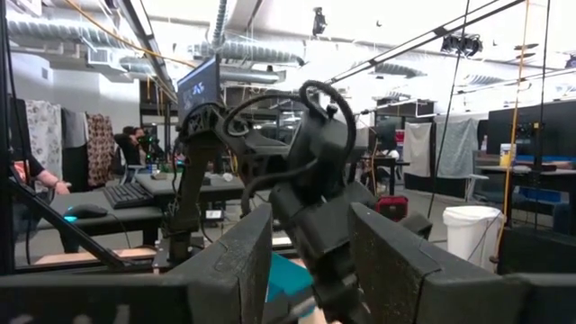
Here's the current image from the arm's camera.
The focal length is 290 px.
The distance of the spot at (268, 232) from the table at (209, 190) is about 117.0 centimeters.
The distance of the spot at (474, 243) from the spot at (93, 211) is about 245.1 centimeters.
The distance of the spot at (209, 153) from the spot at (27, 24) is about 478.7 centimeters.
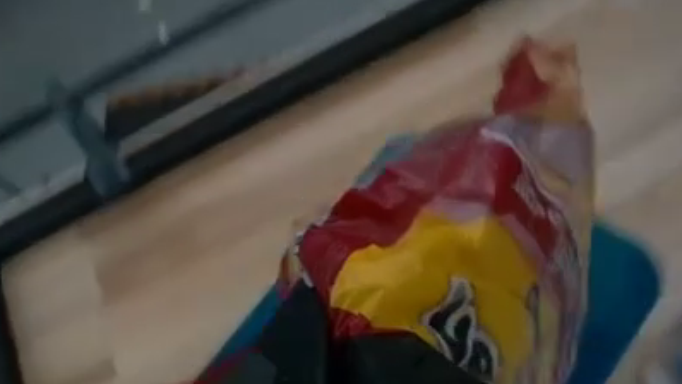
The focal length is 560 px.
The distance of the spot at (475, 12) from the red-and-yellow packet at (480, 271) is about 32.2 centimeters.
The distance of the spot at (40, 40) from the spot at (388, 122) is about 161.6 centimeters.
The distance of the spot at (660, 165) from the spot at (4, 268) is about 39.5 centimeters.
